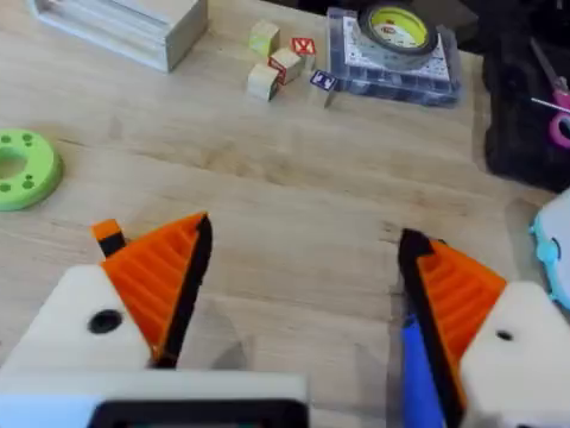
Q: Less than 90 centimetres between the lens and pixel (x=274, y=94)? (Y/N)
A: Y
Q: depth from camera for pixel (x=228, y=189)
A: Looks like 48.1 centimetres.
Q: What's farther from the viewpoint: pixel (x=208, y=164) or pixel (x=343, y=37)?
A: That would be pixel (x=343, y=37).
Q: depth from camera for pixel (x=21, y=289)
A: I'd estimate 39.8 centimetres.
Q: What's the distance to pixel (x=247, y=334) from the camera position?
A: I'd estimate 41.1 centimetres.
